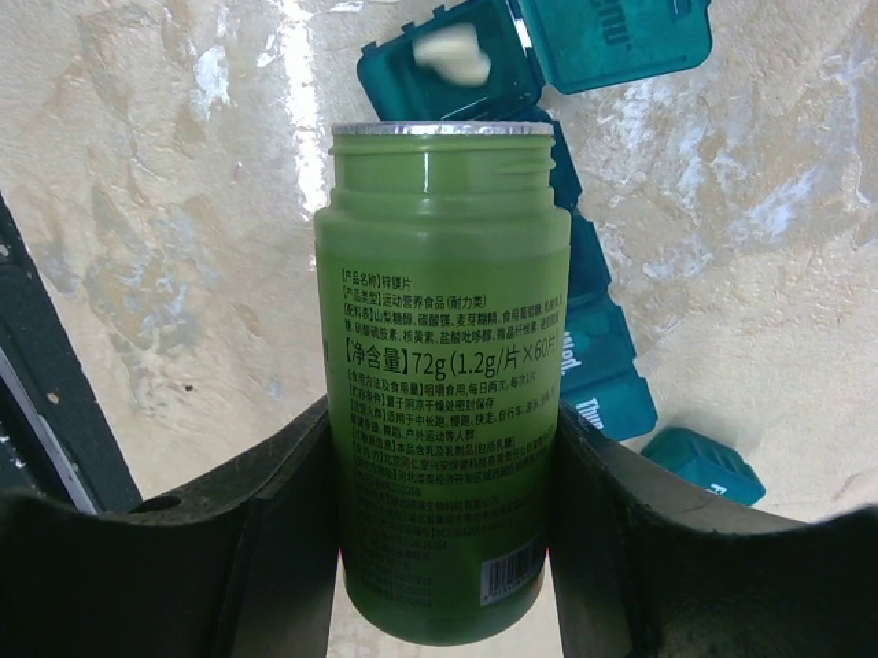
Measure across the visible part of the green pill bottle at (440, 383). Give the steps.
Physical span ~ 4.5 cm
Edges: (327, 383), (559, 383)
Span in pixels = 559 - 327 = 232 px
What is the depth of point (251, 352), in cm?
19.6
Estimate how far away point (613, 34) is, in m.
0.105
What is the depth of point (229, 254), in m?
0.174
